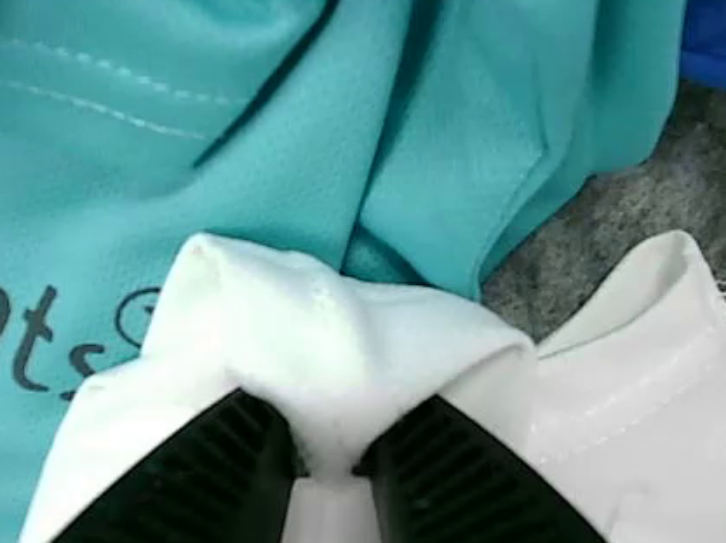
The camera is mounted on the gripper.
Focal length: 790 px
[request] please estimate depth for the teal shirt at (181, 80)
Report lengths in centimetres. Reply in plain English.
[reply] The distance from the camera to the teal shirt at (181, 80) is 9.5 cm.
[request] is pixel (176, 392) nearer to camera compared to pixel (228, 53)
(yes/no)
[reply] no
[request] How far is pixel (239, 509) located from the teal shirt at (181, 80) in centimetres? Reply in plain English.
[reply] Pixel (239, 509) and the teal shirt at (181, 80) sit about 5.1 cm from each other.
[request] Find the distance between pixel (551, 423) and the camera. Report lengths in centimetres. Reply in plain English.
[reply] The range from the camera to pixel (551, 423) is 13.2 cm.
